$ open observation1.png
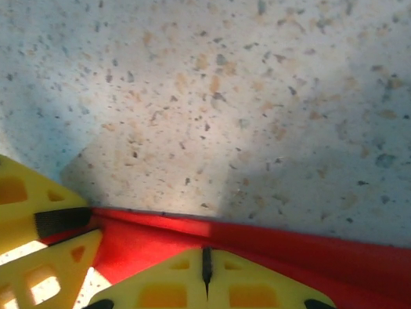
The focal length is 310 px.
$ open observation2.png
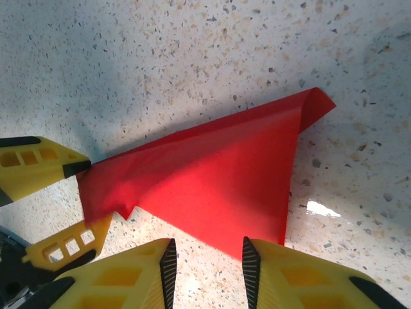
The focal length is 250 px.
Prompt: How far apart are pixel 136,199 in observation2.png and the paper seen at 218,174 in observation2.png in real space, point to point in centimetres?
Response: Measured point to point, pixel 136,199 in observation2.png and the paper seen at 218,174 in observation2.png are 7.5 centimeters apart.

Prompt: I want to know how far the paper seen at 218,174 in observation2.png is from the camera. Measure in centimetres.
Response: The paper seen at 218,174 in observation2.png sits 13.0 centimeters from the camera.

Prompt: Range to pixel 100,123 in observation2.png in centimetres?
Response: Seen from the camera, pixel 100,123 in observation2.png lies at a depth of 19.2 centimeters.

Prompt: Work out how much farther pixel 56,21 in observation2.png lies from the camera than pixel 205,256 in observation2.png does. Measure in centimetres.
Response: The offset in depth of pixel 56,21 in observation2.png relative to pixel 205,256 in observation2.png is 3.0 centimeters.

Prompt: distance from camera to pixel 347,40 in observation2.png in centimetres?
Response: Seen from the camera, pixel 347,40 in observation2.png lies at a depth of 8.9 centimeters.

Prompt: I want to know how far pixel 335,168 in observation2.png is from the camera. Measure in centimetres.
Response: The depth at pixel 335,168 in observation2.png is 10.3 centimeters.

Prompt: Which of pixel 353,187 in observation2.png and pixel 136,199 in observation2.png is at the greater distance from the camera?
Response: Of pixel 353,187 in observation2.png and pixel 136,199 in observation2.png, the more remote from the camera is pixel 136,199 in observation2.png.

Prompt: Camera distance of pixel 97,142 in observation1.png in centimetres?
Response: The z-distance from the camera to pixel 97,142 in observation1.png is 11.3 centimeters.

